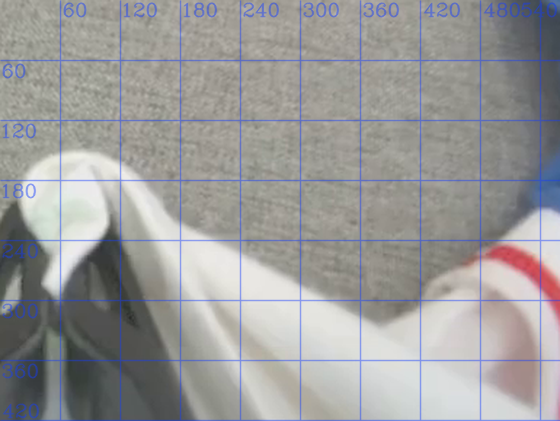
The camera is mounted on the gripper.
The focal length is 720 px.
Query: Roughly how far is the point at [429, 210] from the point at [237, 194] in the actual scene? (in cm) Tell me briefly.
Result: I'd say 3.2 cm.
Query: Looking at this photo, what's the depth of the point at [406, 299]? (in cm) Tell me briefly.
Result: Roughly 12.5 cm.
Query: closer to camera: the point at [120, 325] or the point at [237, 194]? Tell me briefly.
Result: I'd say the point at [120, 325].
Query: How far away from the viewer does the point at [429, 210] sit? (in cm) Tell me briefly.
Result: 13.4 cm from the camera.
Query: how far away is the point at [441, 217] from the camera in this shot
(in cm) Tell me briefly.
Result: Around 13.4 cm.
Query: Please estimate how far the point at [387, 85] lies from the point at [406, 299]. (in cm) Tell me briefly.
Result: About 4.2 cm, straight-line.
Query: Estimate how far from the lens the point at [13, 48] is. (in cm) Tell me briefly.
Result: Around 12.7 cm.
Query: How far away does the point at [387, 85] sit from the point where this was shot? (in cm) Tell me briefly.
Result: The camera is 14.5 cm from the point at [387, 85].
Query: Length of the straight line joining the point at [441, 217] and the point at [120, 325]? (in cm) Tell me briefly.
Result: Roughly 7.0 cm.
